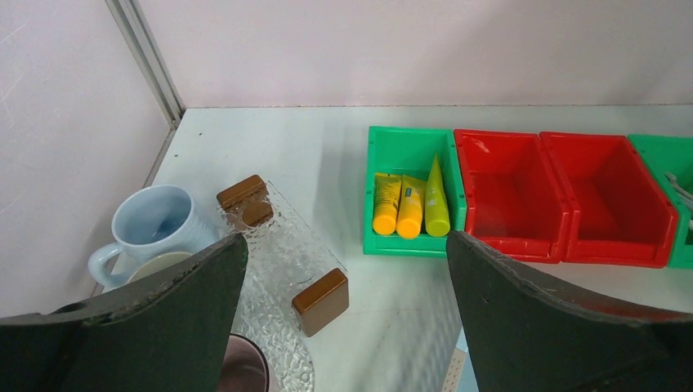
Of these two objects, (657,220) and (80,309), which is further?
(657,220)

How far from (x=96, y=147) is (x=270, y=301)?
33.7 centimetres

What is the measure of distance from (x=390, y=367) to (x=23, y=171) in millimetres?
457

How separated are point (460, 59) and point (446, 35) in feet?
0.175

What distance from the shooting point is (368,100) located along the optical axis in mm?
678

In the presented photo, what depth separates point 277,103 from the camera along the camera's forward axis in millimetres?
682

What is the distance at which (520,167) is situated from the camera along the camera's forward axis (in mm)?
525

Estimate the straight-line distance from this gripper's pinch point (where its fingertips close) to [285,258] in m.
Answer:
0.328

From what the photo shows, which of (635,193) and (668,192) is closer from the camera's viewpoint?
(668,192)

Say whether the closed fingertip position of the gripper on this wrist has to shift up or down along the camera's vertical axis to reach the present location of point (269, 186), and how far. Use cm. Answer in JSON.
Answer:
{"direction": "up", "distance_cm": 3.4}

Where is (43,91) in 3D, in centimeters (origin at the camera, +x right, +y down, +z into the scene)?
(-35.9, -12.4, 41.0)

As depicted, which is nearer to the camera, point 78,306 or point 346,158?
point 78,306

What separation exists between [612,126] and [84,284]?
0.889 metres

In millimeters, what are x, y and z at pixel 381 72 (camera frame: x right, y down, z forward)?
(58, -224, 634)

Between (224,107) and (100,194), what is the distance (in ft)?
0.915

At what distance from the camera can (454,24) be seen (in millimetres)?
569

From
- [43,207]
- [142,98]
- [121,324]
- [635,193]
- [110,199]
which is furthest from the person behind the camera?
[142,98]

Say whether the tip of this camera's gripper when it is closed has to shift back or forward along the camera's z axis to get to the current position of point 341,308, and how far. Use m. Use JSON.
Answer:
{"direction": "forward", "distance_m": 0.252}

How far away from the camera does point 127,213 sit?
41.2 centimetres

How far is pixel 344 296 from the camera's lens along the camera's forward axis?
0.383 meters

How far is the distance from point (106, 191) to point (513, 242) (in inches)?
22.32

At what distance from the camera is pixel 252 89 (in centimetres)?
65.9

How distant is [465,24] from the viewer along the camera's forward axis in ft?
1.862

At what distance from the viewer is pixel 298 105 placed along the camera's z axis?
0.685 meters

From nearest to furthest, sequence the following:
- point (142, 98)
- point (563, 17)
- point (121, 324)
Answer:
point (121, 324) < point (563, 17) < point (142, 98)

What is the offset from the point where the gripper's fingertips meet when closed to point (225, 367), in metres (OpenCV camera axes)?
(-0.126, 0.158, 0.211)

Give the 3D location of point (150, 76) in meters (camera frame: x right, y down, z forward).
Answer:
(-0.348, -0.211, 0.612)
